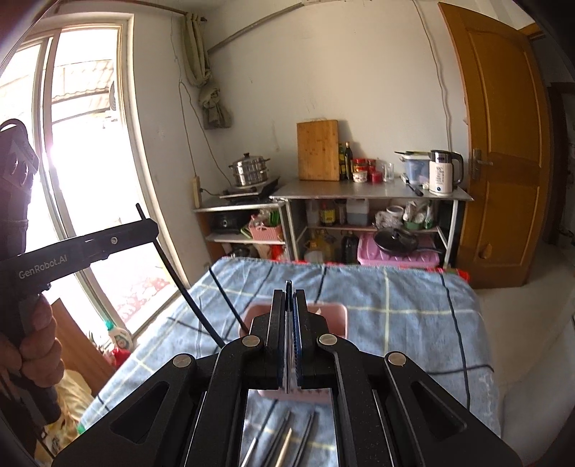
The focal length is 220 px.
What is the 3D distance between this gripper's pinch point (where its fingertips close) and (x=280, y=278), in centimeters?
48.7

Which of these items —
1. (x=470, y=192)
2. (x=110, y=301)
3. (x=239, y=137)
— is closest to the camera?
(x=470, y=192)

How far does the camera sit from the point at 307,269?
2.054 feet

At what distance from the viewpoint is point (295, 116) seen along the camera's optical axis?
146.9 cm

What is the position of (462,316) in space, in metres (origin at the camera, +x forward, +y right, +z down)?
(0.349, 0.387, 0.164)

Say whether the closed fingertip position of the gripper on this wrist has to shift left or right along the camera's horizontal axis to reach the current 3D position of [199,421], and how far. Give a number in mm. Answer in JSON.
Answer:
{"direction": "left", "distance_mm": 24}

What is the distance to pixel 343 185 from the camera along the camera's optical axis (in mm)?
1354

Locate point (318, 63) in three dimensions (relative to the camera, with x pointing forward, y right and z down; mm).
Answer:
(1203, 236, -1281)

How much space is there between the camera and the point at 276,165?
169.7 cm

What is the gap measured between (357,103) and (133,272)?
9.482 feet

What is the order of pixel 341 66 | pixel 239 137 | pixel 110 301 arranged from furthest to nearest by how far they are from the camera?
pixel 239 137, pixel 341 66, pixel 110 301

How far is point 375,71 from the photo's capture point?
1097mm

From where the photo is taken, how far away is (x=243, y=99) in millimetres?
1512

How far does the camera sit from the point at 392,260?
1.22 meters

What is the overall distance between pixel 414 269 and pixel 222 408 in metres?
0.59

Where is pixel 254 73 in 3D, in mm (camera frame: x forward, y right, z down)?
(1374, -255, -1340)

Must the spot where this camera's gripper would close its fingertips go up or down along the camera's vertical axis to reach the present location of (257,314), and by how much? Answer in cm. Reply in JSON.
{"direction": "down", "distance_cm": 7.5}

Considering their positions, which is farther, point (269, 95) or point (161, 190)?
point (269, 95)

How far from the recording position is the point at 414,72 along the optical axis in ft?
3.22

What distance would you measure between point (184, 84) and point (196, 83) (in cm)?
10.6

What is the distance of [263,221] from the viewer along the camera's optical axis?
4.823 ft

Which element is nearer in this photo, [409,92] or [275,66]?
[409,92]

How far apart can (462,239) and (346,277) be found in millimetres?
1101

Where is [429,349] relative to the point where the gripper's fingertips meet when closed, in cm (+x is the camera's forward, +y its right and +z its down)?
(18.4, 26.7, 16.6)

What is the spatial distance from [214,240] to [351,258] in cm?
106.9

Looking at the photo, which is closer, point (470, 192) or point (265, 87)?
point (470, 192)

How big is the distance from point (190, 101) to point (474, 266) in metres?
2.41
